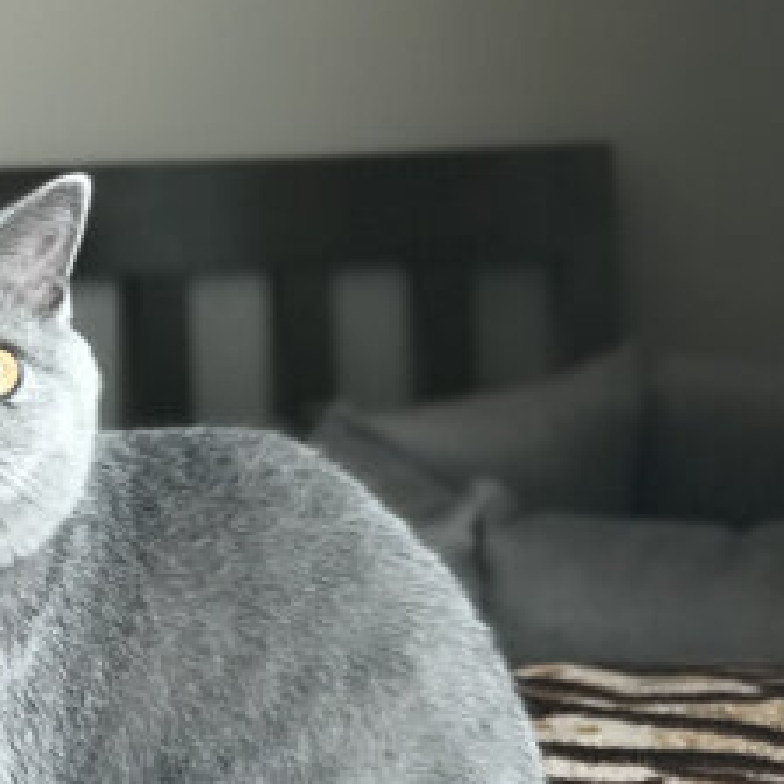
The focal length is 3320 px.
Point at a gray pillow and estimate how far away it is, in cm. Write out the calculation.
Position in the image: (533, 435)
Opposite edges: (323, 421), (638, 432)
Apparent size = sqrt((638 - 323)**2 + (432 - 421)**2) = 315 px
True size ~ 32.0 cm
Distance = focal length * true size / apparent size = 3320 * 32.0 / 315 = 337.3 cm
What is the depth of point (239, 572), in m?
2.442
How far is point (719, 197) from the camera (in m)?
3.297
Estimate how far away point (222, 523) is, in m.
2.470
